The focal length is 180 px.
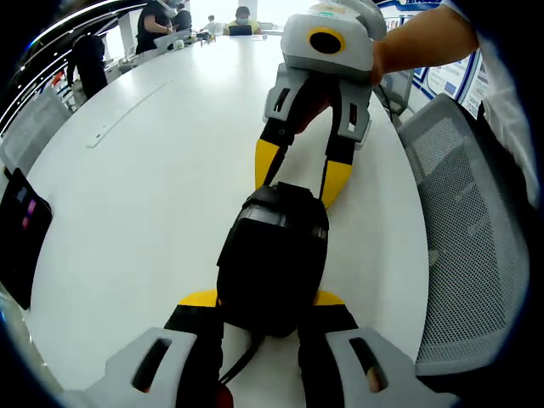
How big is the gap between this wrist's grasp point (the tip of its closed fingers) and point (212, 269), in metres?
0.060

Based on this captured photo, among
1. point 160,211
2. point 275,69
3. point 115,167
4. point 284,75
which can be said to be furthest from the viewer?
point 275,69

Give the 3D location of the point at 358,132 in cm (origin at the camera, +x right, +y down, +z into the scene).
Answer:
(7.8, -6.3, 13.1)

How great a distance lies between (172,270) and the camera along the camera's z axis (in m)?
0.140

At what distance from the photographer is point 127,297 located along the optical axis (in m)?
0.119

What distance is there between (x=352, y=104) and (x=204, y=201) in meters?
0.172

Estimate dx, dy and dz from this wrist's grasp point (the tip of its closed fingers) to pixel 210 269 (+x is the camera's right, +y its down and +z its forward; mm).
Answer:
(-53, -3, 29)

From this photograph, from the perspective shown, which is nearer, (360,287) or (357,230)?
(360,287)

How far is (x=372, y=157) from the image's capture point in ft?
0.758

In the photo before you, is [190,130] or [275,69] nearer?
[190,130]

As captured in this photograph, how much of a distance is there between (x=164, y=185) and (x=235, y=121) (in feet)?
0.467

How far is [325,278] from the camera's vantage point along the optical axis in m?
0.146

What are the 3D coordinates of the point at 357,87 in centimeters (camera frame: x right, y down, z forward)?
(8.1, -10.6, 12.1)

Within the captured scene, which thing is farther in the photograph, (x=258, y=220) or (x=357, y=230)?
(x=357, y=230)

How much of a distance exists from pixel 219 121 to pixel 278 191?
8.78 inches

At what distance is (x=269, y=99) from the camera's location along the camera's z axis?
14.6 cm

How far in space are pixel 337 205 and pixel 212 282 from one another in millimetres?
146

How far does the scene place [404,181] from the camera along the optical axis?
8.41 inches

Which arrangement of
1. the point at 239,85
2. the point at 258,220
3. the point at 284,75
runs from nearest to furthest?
the point at 258,220 → the point at 284,75 → the point at 239,85

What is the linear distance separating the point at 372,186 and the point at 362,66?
0.496 feet

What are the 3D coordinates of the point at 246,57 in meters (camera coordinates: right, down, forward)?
(-0.075, -0.547, 0.493)

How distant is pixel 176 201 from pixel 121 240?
0.081 metres

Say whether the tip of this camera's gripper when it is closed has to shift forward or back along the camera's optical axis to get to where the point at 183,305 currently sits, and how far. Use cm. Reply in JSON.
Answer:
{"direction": "back", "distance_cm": 3.7}

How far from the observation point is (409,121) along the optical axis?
0.257 metres

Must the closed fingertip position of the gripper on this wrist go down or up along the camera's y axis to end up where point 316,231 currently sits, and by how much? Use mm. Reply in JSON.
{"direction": "up", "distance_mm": 48}

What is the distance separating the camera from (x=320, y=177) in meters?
0.203

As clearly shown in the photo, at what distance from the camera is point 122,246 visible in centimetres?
14.4
